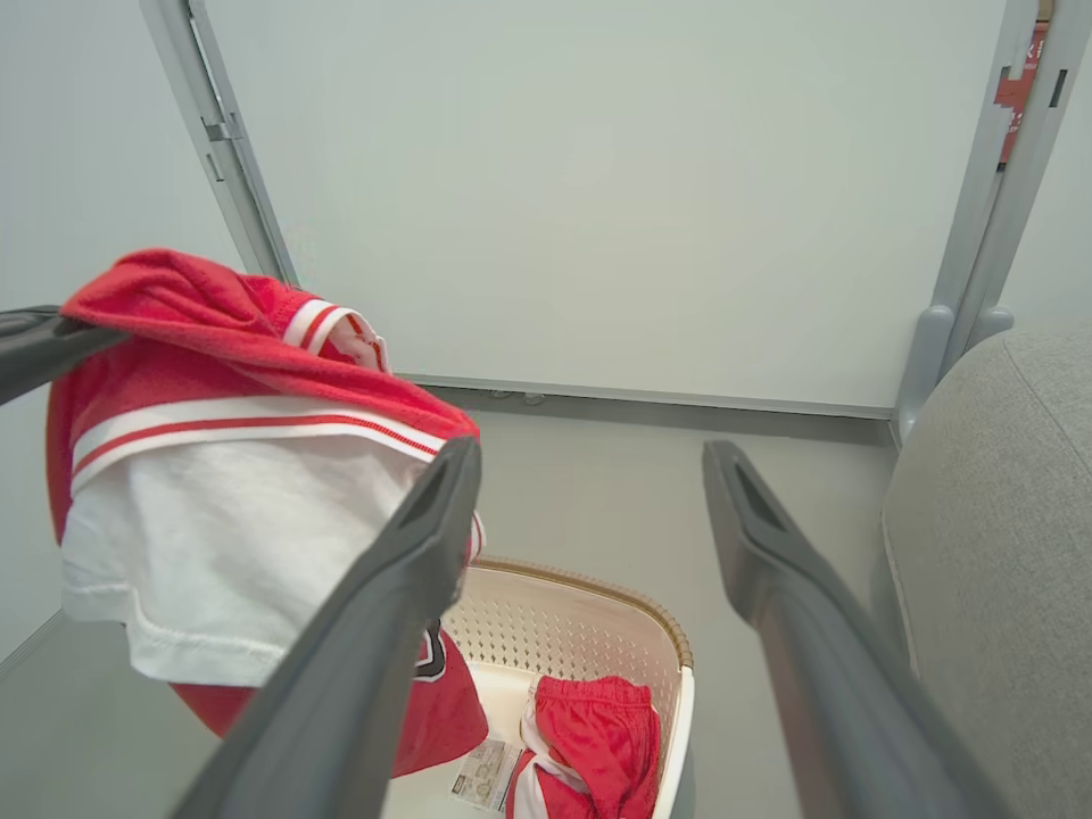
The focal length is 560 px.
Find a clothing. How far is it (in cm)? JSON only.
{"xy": [245, 441], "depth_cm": 20.9}
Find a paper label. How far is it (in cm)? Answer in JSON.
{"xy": [482, 783], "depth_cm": 48.0}
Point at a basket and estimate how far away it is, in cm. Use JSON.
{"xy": [538, 621], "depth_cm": 52.6}
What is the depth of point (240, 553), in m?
0.208
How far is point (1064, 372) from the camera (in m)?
0.372
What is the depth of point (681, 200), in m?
0.703
